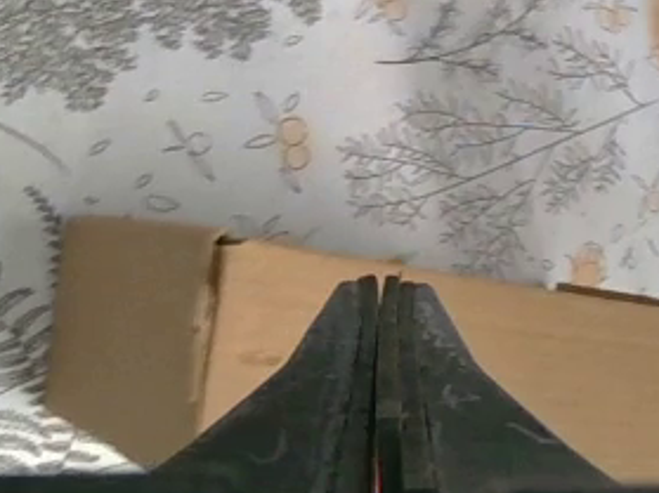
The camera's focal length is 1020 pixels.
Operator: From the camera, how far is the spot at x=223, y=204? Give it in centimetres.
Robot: 30.3 centimetres
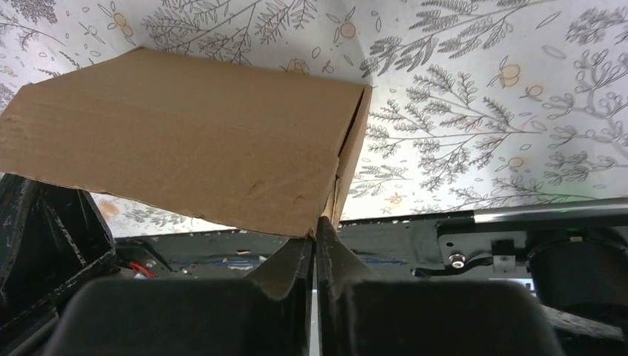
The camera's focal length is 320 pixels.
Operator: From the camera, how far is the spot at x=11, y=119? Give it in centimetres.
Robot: 16.0 centimetres
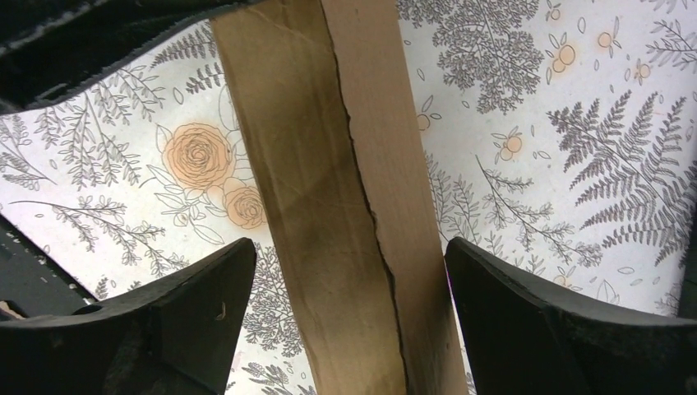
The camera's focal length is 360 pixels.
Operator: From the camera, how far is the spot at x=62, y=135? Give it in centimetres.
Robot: 20.2 centimetres
